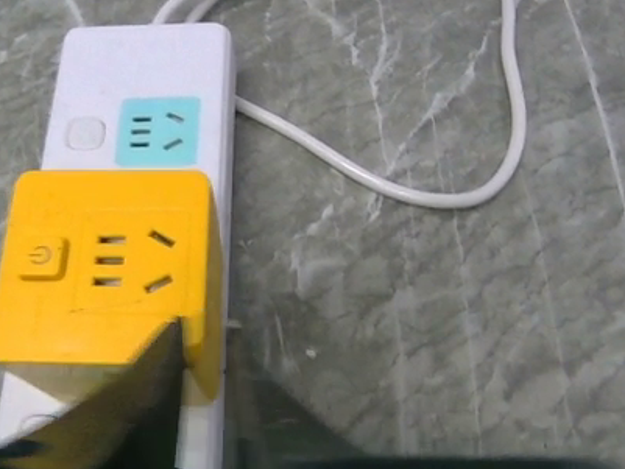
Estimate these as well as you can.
To get the yellow cube adapter at pixel <100, 278> out of the picture by the longest sideways route, do I slide it right or left?
[A] left
[B] right
Answer: [B] right
If a portrait-mode effect kept the foreground crisp and blurred the background, which of the power strip at pixel <147, 75> or the yellow cube adapter at pixel <100, 278> would end up blurrier?
[A] the power strip
[B] the yellow cube adapter
Answer: [A] the power strip
Using top-left origin pixel coordinates, which of the yellow cube adapter at pixel <100, 278> or the free cyan socket at pixel <158, 133> has the minimum vertical coordinate?
[A] the yellow cube adapter
[B] the free cyan socket
Answer: [B] the free cyan socket
If you had to point to where the yellow cube adapter at pixel <100, 278> isn't, would you point right or left of centre?
[A] left
[B] right
Answer: [B] right
